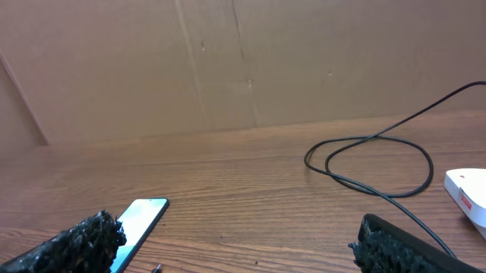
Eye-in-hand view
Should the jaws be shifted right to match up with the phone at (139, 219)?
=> no
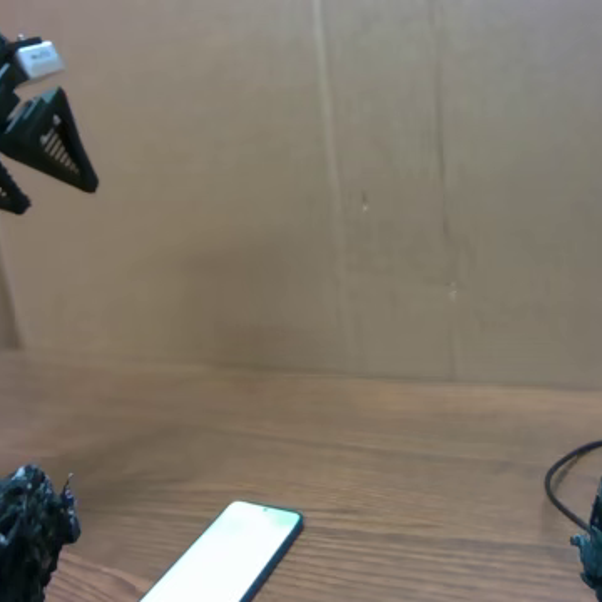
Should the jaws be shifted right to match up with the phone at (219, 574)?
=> no
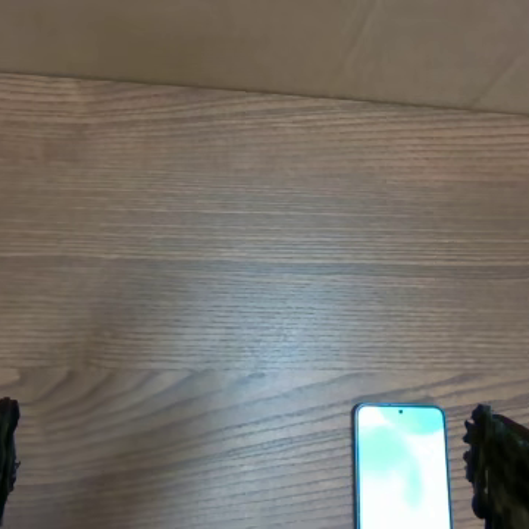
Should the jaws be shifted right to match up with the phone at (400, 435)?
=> yes
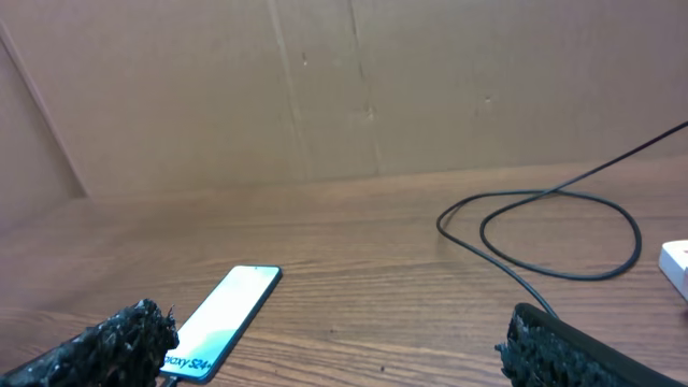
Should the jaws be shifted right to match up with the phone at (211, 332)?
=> no
